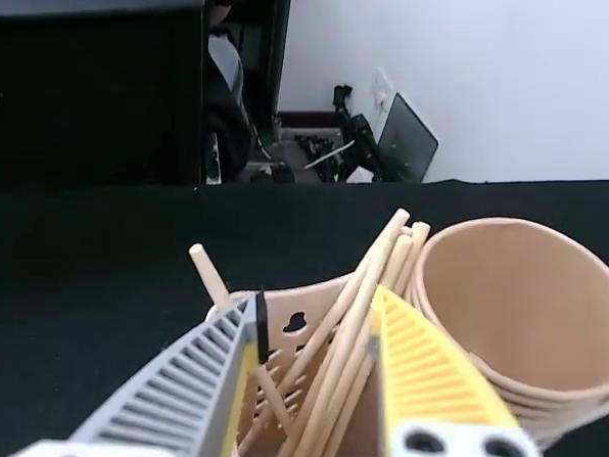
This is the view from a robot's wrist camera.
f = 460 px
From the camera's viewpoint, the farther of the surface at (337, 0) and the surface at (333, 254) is the surface at (337, 0).
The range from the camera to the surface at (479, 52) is ninety-seven centimetres.
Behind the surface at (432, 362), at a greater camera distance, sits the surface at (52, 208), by thirty-two centimetres.
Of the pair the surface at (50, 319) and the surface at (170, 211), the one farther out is the surface at (170, 211).
